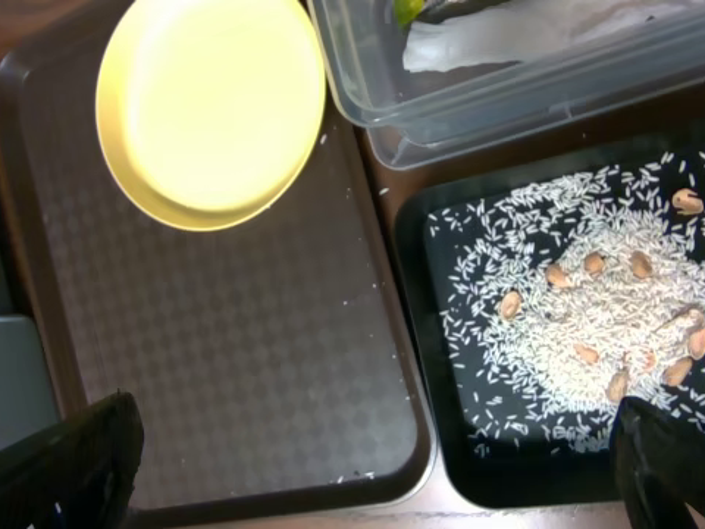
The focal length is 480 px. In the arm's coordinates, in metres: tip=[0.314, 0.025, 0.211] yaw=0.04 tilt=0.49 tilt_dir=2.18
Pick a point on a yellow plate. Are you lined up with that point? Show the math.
Yellow plate: pixel (213, 80)
Spot straight below the gripper: (467, 312)
Offset right in the image ≈ -0.184 m
Offset up in the image ≈ 0.163 m
Image right, in the arm's axes = (cos(yaw), sin(yaw)) = (cos(0.04), sin(0.04)) = (0.999, 0.040)
Image up, in the arm's axes = (-sin(yaw), cos(yaw)) = (-0.040, 0.999)
Move = offset right × image right + offset up × image up = -0.184 × (0.999, 0.040) + 0.163 × (-0.040, 0.999) = (-0.190, 0.155) m
Target = tip + move = (0.314, 0.025) + (-0.190, 0.155) = (0.124, 0.180) m
Distance to move = √((-0.190)² + 0.155²) = 0.245 m
Lined up (within 0.02 m)? 0.245 ≥ 0.02, so no
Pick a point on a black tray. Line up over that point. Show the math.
Black tray: pixel (519, 478)
Spot straight below the gripper: (467, 312)
Offset right in the image ≈ 0.033 m
Offset up in the image ≈ -0.101 m
Image right, in the arm's axes = (cos(yaw), sin(yaw)) = (cos(0.04), sin(0.04)) = (0.999, 0.040)
Image up, in the arm's axes = (-sin(yaw), cos(yaw)) = (-0.040, 0.999)
Move = offset right × image right + offset up × image up = 0.033 × (0.999, 0.040) + (-0.101) × (-0.040, 0.999) = (0.037, -0.100) m
Target = tip + move = (0.314, 0.025) + (0.037, -0.100) = (0.351, -0.075) m
Distance to move = √(0.037² + (-0.100)²) = 0.107 m
Lined up before the move (within 0.02 m)? 0.107 ≥ 0.02, so no
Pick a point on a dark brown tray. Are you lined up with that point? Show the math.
Dark brown tray: pixel (235, 322)
Spot straight below the gripper: (467, 312)
Offset right in the image ≈ -0.168 m
Offset up in the image ≈ -0.014 m
Image right, in the arm's axes = (cos(yaw), sin(yaw)) = (cos(0.04), sin(0.04)) = (0.999, 0.040)
Image up, in the arm's axes = (-sin(yaw), cos(yaw)) = (-0.040, 0.999)
Move = offset right × image right + offset up × image up = -0.168 × (0.999, 0.040) + (-0.014) × (-0.040, 0.999) = (-0.167, -0.021) m
Target = tip + move = (0.314, 0.025) + (-0.167, -0.021) = (0.147, 0.004) m
Distance to move = √((-0.167)² + (-0.021)²) = 0.168 m
Lined up (within 0.02 m)? 0.168 ≥ 0.02, so no
